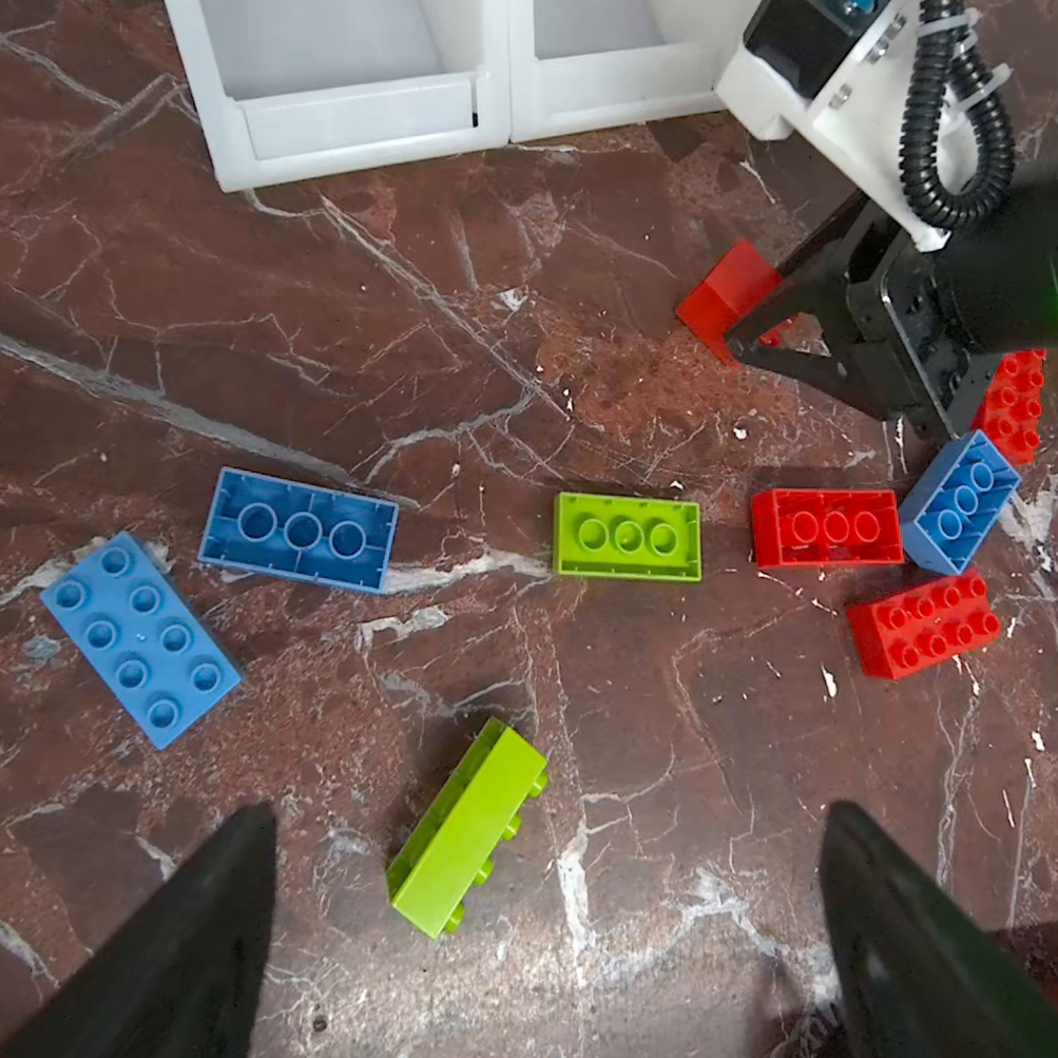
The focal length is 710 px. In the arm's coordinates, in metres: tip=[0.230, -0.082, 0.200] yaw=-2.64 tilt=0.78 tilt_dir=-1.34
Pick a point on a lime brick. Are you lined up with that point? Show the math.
Lime brick: at (467, 826)
Going straight down, the gripper lands at: (410, 729)
Gap right in the picture ≈ 0.018 m
Gap up in the picture ≈ -0.027 m
Picture right, in the arm's axes = (cos(yaw), sin(yaw)) = (cos(-2.64), sin(-2.64)) = (-0.877, -0.481)
Picture up, in the arm's axes = (-sin(yaw), cos(yaw)) = (0.481, -0.877)
Move = gap right × picture right + gap up × picture up = 0.018 × (-0.877, -0.481) + (-0.027) × (0.481, -0.877) = (-0.029, 0.015) m
Target = tip + move = (0.230, -0.082) + (-0.029, 0.015) = (0.201, -0.067) m
Distance to move = √((-0.029)² + 0.015²) = 0.033 m
Lined up (within 0.02 m)? 0.033 ≥ 0.02, so no
